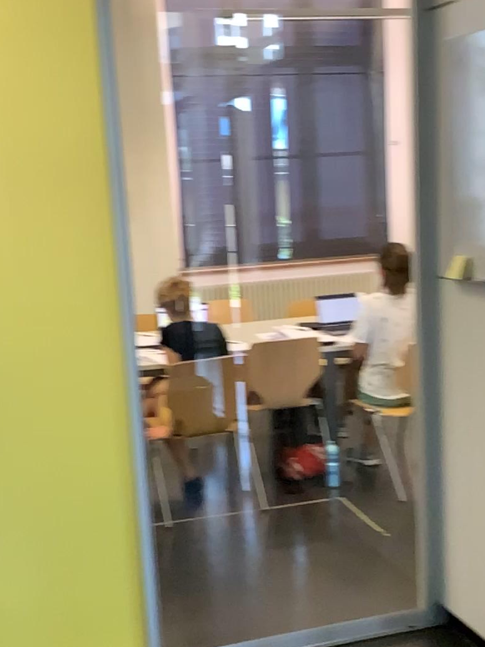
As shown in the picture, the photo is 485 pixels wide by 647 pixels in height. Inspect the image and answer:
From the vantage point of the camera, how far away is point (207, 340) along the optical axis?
4.81 m

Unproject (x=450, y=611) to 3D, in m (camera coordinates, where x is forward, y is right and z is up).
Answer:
(3.51, 0.75, -1.04)

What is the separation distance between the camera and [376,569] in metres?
4.13

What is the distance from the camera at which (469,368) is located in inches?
128

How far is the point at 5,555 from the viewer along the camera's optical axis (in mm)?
3191

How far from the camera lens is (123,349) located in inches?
127

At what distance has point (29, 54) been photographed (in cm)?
302

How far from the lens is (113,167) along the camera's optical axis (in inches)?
122

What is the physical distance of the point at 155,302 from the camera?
4.75 meters

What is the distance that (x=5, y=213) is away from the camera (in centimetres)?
306
